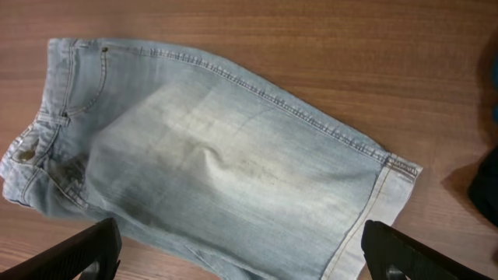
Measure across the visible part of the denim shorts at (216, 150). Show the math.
Actual span ≈ 26.4 cm
Edges: (179, 256), (245, 70)
Span in the image = sqrt((245 - 179)^2 + (256 - 70)^2) = 197 px
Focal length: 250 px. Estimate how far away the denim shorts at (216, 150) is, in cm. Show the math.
Depth = focal length * actual span / span in the image = 250 * 26.4 / 197 = 33.5 cm
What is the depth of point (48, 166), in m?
0.36
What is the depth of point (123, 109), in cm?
36.7
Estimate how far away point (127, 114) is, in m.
0.36
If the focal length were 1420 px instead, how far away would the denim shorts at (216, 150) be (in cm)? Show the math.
Depth = focal length * actual span / span in the image = 1420 * 26.4 / 197 = 190.3 cm
